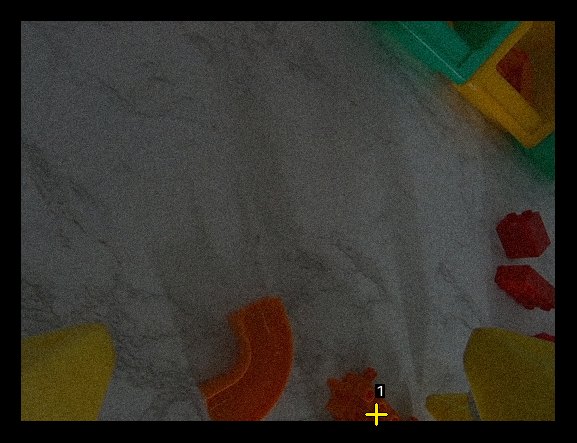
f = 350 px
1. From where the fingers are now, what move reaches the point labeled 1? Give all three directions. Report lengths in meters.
right: 0.062 metres, down: 0.158 metres and forward: 0.083 metres
